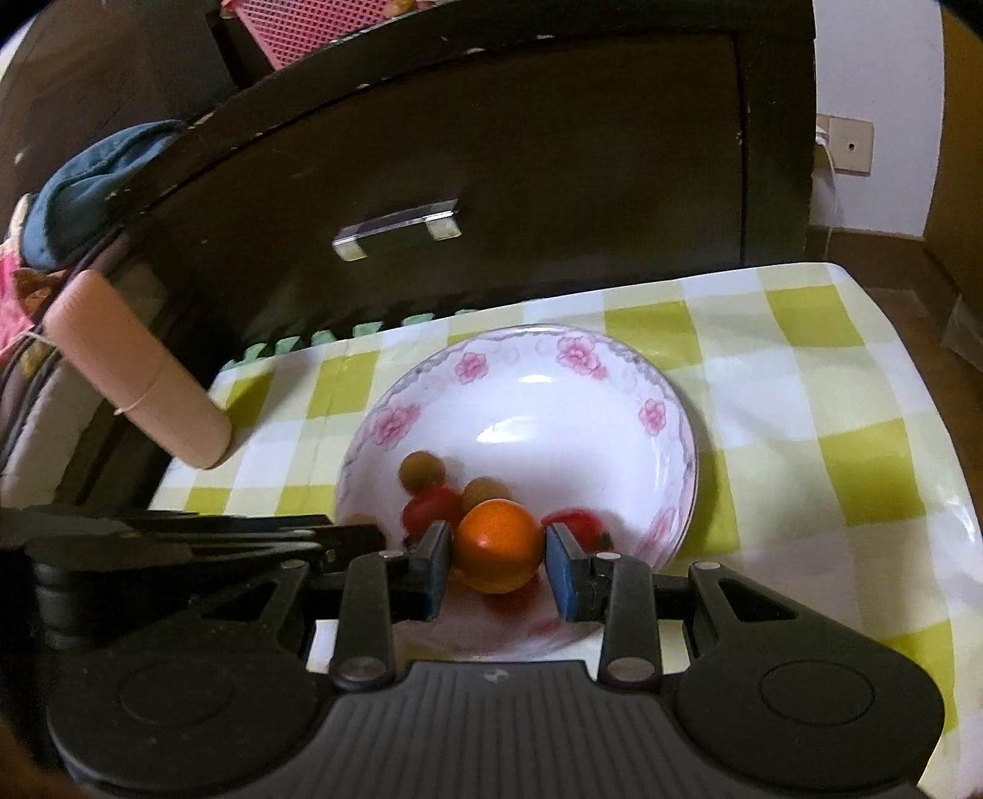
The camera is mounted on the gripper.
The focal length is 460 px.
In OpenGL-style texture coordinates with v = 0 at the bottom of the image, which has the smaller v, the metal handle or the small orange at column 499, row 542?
the small orange
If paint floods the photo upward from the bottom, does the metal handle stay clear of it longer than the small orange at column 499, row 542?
yes
